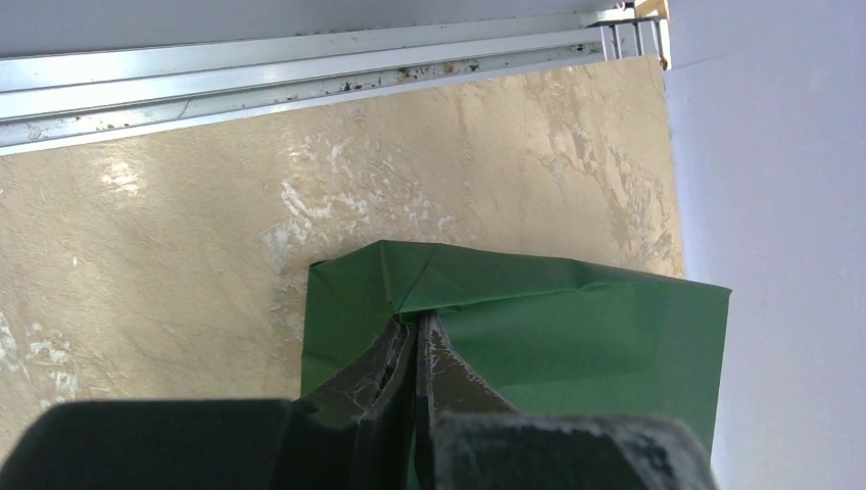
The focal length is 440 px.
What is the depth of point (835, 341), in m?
0.332
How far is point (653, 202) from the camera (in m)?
0.354
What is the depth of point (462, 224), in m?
0.258
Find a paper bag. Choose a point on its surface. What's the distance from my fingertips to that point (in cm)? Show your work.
Where the fingertips would meet: at (417, 320), depth ≈ 14.8 cm
Paper bag: at (572, 337), depth ≈ 18.3 cm
Ahead = object depth - fingertip depth = 18.3 - 14.8 = 3.5 cm
Right of the fingertips ≈ 6.3 cm
Down from the fingertips ≈ 1.3 cm
Total distance = √(ahead² + right² + down²) = √(3.5² + 6.3² + 1.3²) = 7.3 cm
